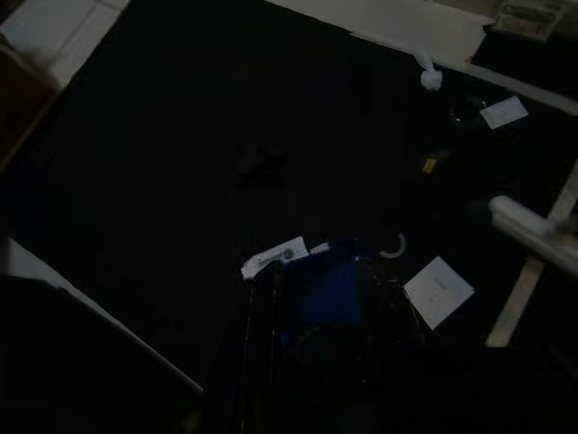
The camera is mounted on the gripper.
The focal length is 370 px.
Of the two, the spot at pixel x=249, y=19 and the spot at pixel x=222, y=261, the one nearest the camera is the spot at pixel x=222, y=261.
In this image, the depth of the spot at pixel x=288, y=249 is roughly seventy-six centimetres.
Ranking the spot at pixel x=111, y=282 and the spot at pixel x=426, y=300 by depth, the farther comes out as the spot at pixel x=111, y=282.
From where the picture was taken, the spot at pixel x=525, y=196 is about seventy-two centimetres away.
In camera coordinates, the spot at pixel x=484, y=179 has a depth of seventy-five centimetres.
